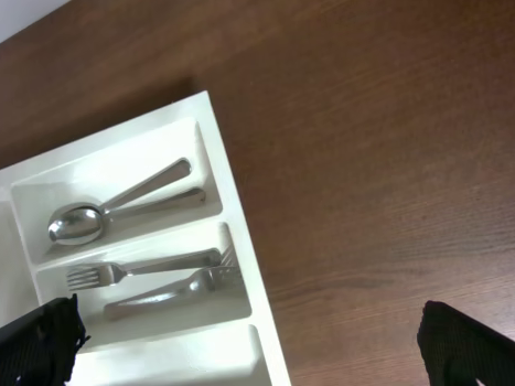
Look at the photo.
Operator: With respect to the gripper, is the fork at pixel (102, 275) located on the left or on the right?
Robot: The fork at pixel (102, 275) lies to the gripper's left.
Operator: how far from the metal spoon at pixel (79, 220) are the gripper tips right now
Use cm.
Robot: The metal spoon at pixel (79, 220) is located 37.6 centimetres from the end effector's fingertips.
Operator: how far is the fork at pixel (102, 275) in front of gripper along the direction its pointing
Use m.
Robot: Projected onto the approach axis, the distance from the fingertips to the fork at pixel (102, 275) comes to 0.269 metres.
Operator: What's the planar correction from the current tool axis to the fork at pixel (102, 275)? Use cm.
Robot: To line the gripper up with the fork at pixel (102, 275) in its own frame, it should move 17.4 centimetres left and 20.1 centimetres down.
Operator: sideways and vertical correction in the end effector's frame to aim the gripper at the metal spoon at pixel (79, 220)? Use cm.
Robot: The alignment correction needed for the metal spoon at pixel (79, 220) in the gripper frame is 19.7 centimetres left and 13.7 centimetres down.
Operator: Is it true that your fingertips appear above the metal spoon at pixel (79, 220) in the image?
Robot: No.
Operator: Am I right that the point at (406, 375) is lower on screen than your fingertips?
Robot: Yes.
